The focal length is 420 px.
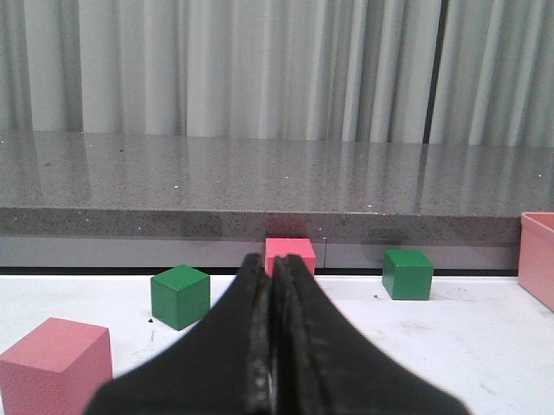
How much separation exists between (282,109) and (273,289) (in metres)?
1.111

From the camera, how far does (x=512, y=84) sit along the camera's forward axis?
3.953 feet

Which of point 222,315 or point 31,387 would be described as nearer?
point 222,315

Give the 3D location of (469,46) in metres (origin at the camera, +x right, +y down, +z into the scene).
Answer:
(0.526, -0.390, 1.174)

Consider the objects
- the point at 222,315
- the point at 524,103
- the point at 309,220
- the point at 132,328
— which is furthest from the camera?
the point at 524,103

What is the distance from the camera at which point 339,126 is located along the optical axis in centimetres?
121.5

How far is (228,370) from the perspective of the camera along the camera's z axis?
63 millimetres

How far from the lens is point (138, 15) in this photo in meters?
1.085

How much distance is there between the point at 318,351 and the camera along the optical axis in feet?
0.234

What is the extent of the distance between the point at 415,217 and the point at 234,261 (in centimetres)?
25.9

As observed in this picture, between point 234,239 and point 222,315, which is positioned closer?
point 222,315

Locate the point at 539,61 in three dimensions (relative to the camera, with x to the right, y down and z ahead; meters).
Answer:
(0.734, -0.354, 1.199)

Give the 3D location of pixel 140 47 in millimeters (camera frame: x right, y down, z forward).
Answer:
(-354, -365, 1104)

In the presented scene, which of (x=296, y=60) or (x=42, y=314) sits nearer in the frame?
(x=42, y=314)

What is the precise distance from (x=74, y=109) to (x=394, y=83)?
881 millimetres

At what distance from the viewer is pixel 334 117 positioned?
1.210 m

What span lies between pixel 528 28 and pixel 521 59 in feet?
0.267

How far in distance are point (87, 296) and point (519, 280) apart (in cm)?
57.3

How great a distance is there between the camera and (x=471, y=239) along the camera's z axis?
60.0 centimetres

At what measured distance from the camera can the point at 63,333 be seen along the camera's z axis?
35.7 cm

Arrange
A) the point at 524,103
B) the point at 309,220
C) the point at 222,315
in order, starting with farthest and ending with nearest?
1. the point at 524,103
2. the point at 309,220
3. the point at 222,315

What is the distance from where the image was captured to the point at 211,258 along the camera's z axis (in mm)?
595

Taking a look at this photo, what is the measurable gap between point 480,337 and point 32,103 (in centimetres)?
113.2
